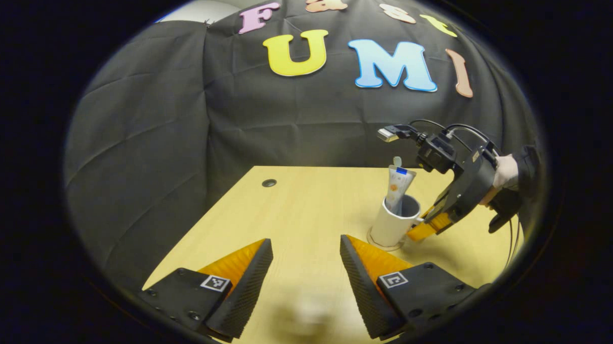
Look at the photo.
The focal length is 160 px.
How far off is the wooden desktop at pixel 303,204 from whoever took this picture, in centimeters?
53.4 cm
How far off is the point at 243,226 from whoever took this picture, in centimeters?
44.7 cm
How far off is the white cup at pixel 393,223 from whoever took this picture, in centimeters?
27.9 cm
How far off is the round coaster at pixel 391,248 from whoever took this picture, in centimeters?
31.9 cm
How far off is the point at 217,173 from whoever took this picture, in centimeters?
100.4 cm
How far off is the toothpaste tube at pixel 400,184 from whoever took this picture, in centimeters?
26.4 cm
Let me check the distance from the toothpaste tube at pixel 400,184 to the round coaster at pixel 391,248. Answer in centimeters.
20.2 cm
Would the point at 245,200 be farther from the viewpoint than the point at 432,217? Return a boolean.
true
